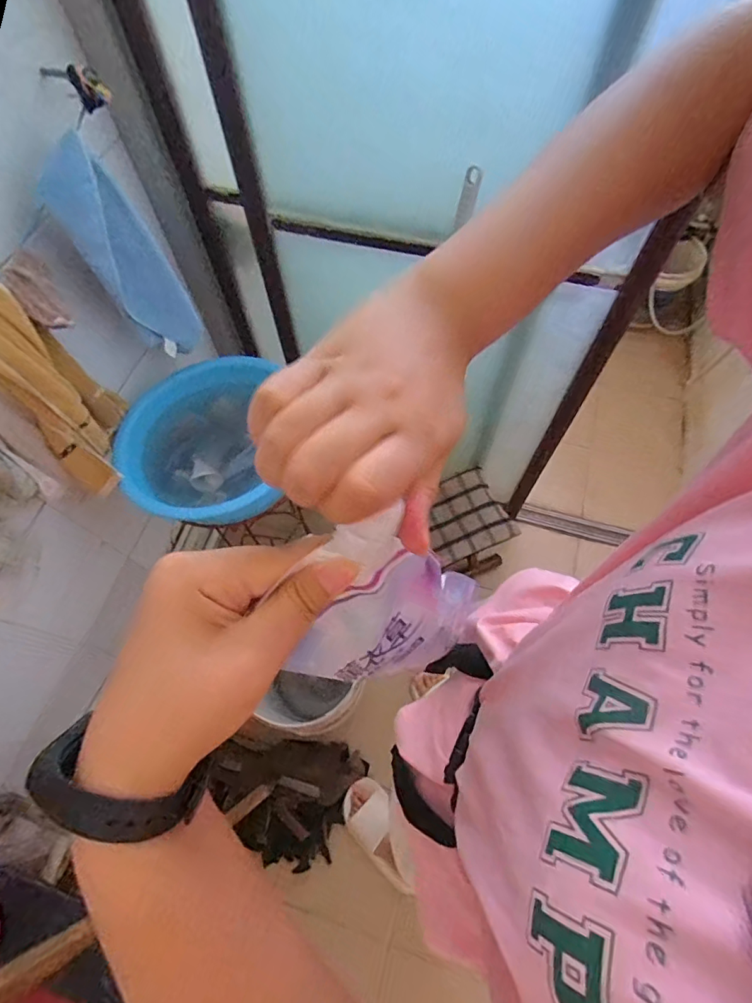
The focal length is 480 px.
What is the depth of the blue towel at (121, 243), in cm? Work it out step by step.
Opposite edges: (49, 154), (193, 349)
Actual span ≈ 39.4 cm
Span in the image = √((193 - 49)² + (349 - 154)²) = 242 px
Distance from the camera = focal length × actual span / span in the image = 480 × 39.4 / 242 = 78.1 cm
